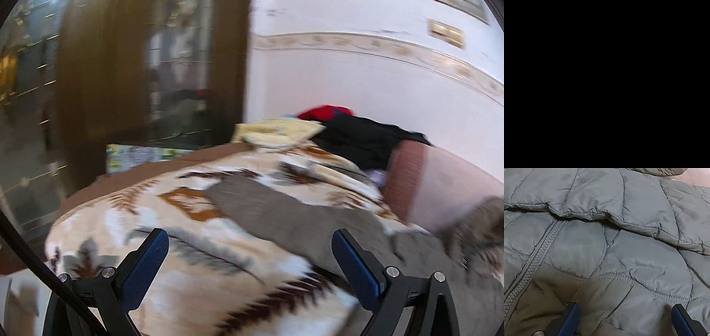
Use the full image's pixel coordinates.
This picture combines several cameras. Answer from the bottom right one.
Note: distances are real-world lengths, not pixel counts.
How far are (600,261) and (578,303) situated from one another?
44 mm

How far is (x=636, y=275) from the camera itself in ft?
0.43

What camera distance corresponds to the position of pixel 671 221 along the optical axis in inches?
6.61

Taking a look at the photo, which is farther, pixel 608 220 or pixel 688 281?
pixel 608 220

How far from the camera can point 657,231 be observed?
0.530ft

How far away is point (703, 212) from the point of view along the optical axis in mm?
184

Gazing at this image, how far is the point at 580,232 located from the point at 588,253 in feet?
0.10

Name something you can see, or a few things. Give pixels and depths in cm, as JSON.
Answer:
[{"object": "grey quilted jacket", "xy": [604, 234], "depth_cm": 16.3}, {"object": "matte zipper", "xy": [531, 265], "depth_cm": 12.4}]

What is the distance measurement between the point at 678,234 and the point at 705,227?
0.171ft

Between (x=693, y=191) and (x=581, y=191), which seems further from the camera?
(x=693, y=191)

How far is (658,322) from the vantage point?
10.3 centimetres

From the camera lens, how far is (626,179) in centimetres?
21.0

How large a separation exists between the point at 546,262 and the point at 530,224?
6.0 cm

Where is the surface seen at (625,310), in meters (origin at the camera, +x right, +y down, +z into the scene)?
(0.014, 0.045, 0.108)

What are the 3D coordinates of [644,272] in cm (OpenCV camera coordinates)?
(3.4, 1.9, 13.3)

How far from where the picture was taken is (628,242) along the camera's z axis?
6.18 inches

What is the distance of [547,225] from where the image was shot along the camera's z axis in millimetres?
160
